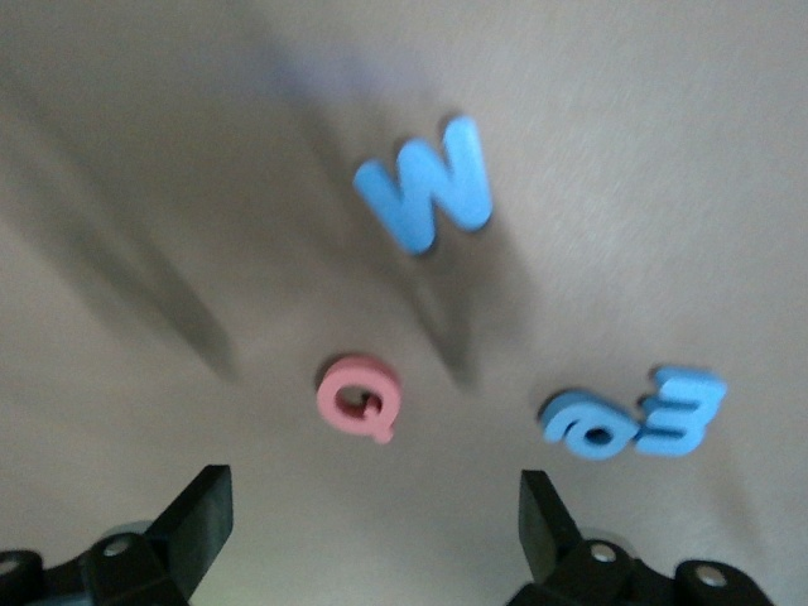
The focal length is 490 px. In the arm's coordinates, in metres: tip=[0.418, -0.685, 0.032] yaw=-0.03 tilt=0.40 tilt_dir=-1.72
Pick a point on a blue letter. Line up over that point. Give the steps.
Blue letter: at (456, 183)
Spot straight below the gripper: (385, 426)
Gap right in the image: about 0.025 m
Gap up in the image: about 0.096 m
Image right, in the arm's axes = (cos(yaw), sin(yaw)) = (cos(-0.03), sin(-0.03)) = (1.000, -0.030)
Image up, in the arm's axes = (-sin(yaw), cos(yaw)) = (0.030, 1.000)
Move = gap right * image right + gap up * image up = 0.025 * (1.000, -0.030) + 0.096 * (0.030, 1.000) = (0.028, 0.095) m
New position = tip + move = (0.418, -0.685) + (0.028, 0.095) = (0.446, -0.590) m
Distance to move = sqrt(0.028^2 + 0.095^2) = 0.099 m
Lined up before the move (within 0.02 m)? 0.099 >= 0.02, so no
